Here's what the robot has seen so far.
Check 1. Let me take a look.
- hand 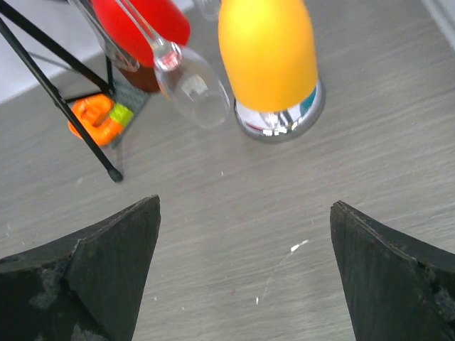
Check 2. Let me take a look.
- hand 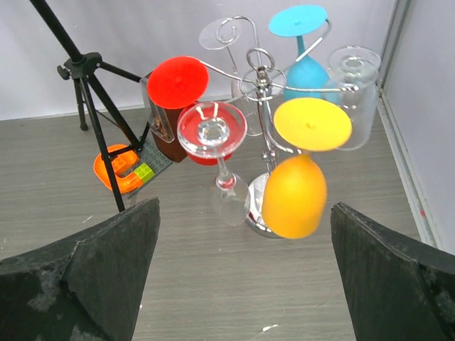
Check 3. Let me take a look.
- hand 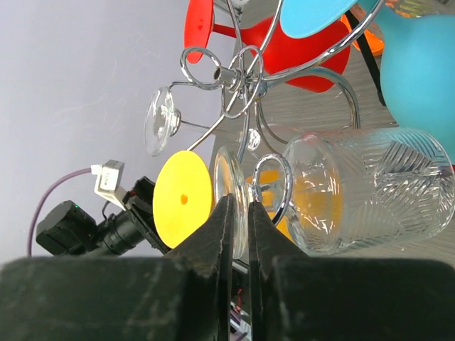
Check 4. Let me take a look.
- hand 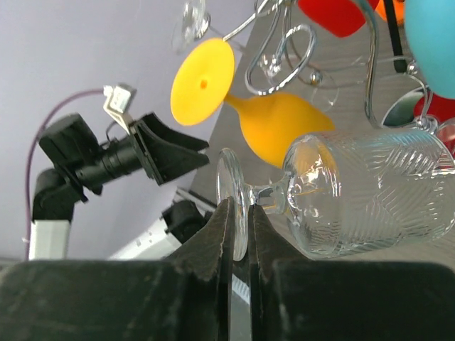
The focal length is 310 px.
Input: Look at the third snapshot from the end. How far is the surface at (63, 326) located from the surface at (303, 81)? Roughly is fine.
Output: Best guess: 410mm.
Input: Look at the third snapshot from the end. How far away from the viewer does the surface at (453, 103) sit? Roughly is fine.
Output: Approximately 491mm.
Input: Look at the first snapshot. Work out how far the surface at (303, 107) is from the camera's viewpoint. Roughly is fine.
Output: About 444mm from the camera.
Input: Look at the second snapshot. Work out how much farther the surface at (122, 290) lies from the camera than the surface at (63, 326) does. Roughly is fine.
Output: The gap is 33mm.
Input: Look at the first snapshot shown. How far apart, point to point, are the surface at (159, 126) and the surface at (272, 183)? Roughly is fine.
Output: roughly 257mm
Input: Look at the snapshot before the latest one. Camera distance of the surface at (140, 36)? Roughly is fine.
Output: Somewhere near 853mm.
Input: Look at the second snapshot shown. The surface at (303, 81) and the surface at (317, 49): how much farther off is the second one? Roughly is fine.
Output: Close to 313mm.
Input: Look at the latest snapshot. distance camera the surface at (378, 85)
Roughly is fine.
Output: It's roughly 512mm from the lens.
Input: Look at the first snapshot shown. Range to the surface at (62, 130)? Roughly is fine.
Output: It's about 704mm away.
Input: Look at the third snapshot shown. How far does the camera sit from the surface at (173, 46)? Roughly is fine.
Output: It's about 902mm away.
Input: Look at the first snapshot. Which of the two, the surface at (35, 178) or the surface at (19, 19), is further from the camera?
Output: The surface at (35, 178) is more distant.
